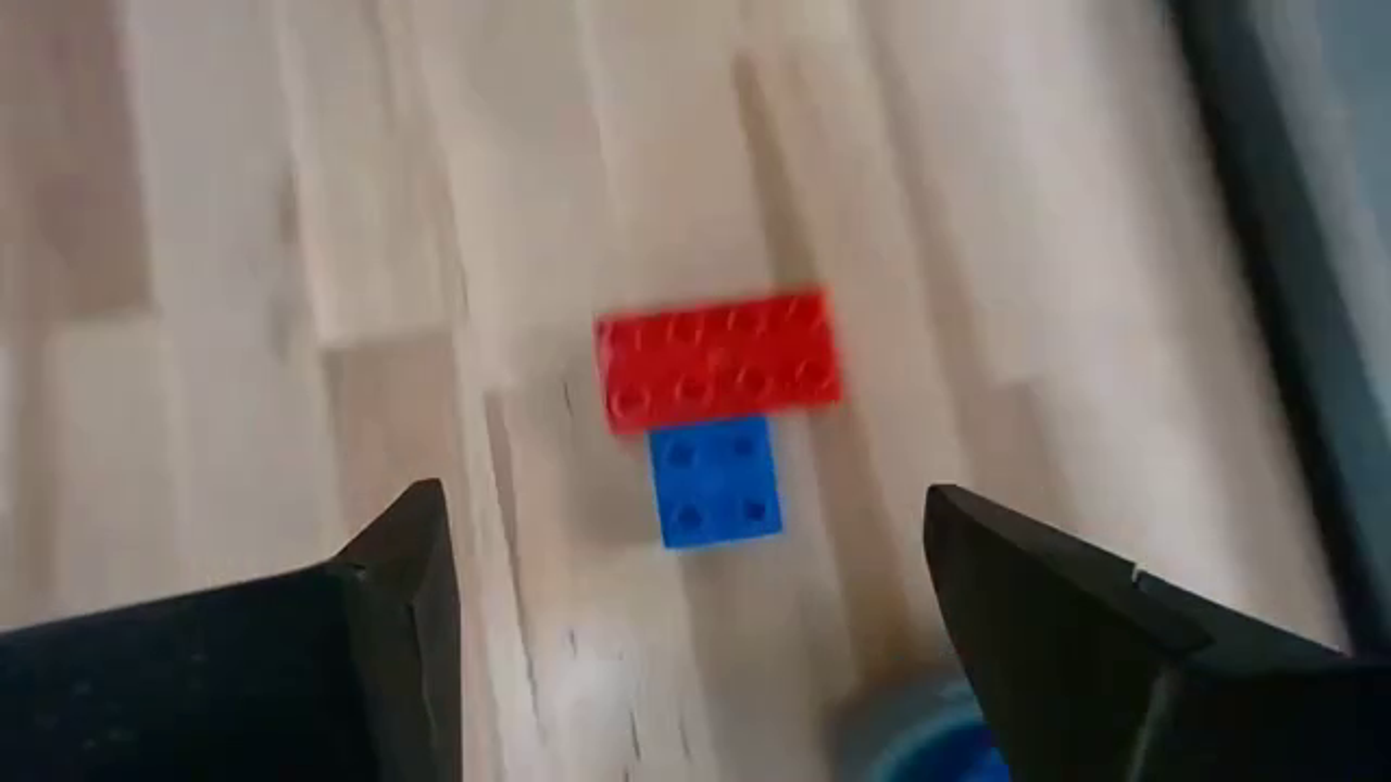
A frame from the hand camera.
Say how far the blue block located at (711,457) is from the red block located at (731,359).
2.7 cm
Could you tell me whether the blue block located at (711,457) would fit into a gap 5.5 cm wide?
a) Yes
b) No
a) Yes
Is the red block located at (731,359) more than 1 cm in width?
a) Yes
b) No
a) Yes
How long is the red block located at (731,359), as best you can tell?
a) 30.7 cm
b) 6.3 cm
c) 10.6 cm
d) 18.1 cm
b) 6.3 cm
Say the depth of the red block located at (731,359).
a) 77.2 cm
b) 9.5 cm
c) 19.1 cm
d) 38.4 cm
c) 19.1 cm
